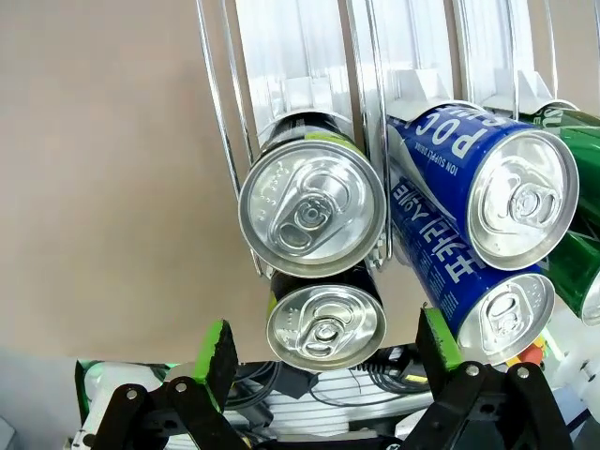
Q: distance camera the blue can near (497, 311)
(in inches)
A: Close to 4.6 inches.
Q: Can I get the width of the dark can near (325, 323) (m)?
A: Close to 0.049 metres.
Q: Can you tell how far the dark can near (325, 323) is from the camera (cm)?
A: 13.6 centimetres from the camera.
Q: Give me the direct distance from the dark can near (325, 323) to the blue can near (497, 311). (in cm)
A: Approximately 7.1 centimetres.
